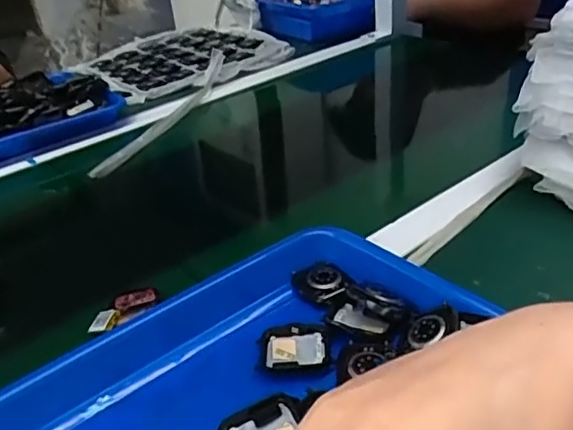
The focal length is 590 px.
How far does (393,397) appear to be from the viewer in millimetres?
175

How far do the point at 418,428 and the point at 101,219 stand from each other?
203.8cm

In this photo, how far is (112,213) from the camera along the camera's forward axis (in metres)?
2.08

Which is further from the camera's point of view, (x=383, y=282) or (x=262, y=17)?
(x=262, y=17)

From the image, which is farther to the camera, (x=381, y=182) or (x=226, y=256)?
(x=226, y=256)

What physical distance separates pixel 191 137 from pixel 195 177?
15.7 cm

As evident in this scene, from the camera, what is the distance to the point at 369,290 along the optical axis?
39.3 centimetres

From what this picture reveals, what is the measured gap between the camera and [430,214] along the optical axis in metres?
0.55

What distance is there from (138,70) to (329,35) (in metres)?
0.31

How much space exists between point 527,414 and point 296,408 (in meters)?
0.17

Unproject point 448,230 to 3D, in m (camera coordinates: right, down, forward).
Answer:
(0.138, 0.013, 0.502)

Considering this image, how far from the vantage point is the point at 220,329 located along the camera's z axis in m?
0.41

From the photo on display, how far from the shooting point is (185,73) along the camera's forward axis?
91.2 cm

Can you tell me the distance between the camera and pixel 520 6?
3.345ft

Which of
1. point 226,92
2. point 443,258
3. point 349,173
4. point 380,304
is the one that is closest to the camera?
point 380,304

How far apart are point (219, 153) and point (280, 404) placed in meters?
1.74

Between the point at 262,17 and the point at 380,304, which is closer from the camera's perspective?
the point at 380,304

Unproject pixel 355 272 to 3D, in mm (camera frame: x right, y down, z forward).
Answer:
(50, 42, 433)

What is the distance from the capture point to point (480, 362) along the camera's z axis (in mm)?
186

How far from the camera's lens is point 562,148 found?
1.594 feet

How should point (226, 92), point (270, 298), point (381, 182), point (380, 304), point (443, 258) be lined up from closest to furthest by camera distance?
point (380, 304), point (270, 298), point (443, 258), point (226, 92), point (381, 182)

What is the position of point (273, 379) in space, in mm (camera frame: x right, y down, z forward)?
(-8, 98, 352)
